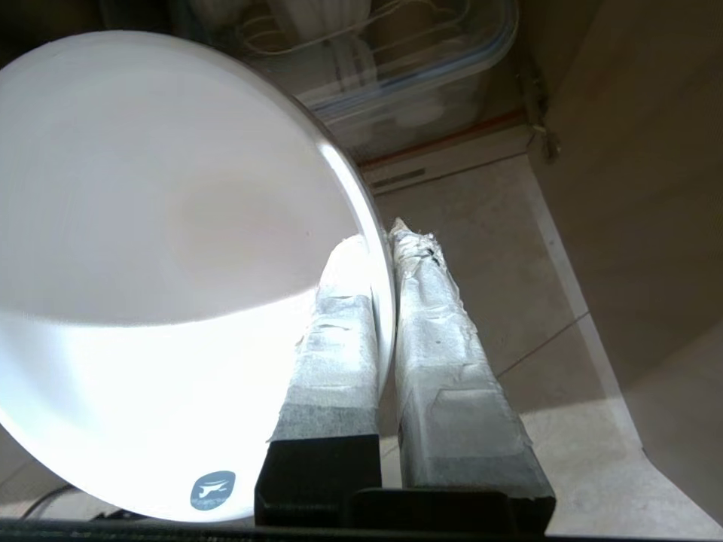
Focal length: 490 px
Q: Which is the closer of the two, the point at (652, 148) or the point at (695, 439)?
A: The point at (652, 148)
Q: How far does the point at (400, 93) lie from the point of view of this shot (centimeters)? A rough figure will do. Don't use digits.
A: Forty-four centimetres
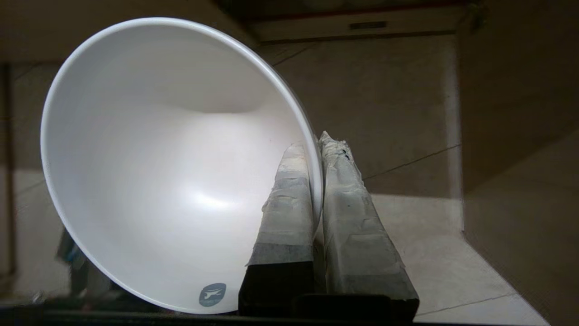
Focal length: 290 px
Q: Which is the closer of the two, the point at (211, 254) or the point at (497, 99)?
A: The point at (211, 254)
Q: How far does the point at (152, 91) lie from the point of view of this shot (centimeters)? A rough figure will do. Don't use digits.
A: Twelve centimetres
